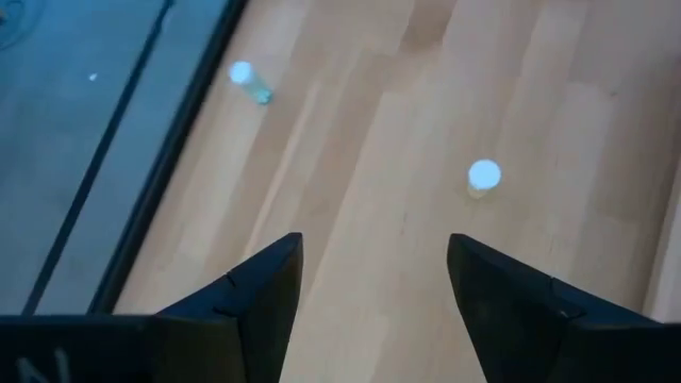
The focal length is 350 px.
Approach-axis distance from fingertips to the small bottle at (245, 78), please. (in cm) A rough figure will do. roughly 32 cm
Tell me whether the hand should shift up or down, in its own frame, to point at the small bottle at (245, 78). up
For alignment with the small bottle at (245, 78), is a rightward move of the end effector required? no
